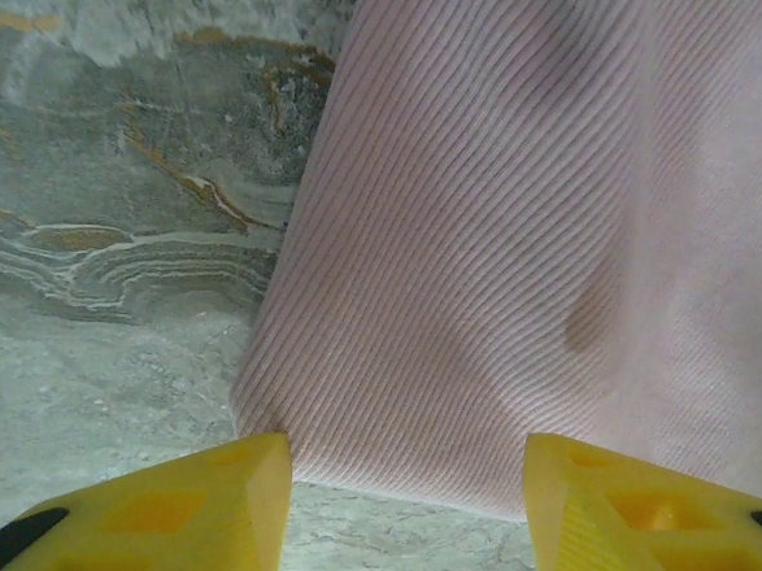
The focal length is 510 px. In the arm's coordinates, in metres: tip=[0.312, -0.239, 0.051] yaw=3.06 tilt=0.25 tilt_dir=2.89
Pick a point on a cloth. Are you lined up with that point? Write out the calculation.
Cloth: at (547, 236)
Going straight down, the gripper lands at: (393, 419)
Offset right in the picture ≈ 0.030 m
Offset up in the picture ≈ 0.036 m
Picture right, in the arm's axes = (cos(yaw), sin(yaw)) = (cos(3.06), sin(3.06)) = (-0.997, 0.082)
Picture up, in the arm's axes = (-sin(yaw), cos(yaw)) = (-0.082, -0.997)
Move = offset right × picture right + offset up × picture up = 0.030 × (-0.997, 0.082) + 0.036 × (-0.082, -0.997) = (-0.033, -0.033) m
Goal = tip + move = (0.312, -0.239) + (-0.033, -0.033) = (0.279, -0.272) m
Length of the move = √((-0.033)² + (-0.033)²) = 0.047 m
Lined up (within 0.02 m)? 0.047 ≥ 0.02, so no
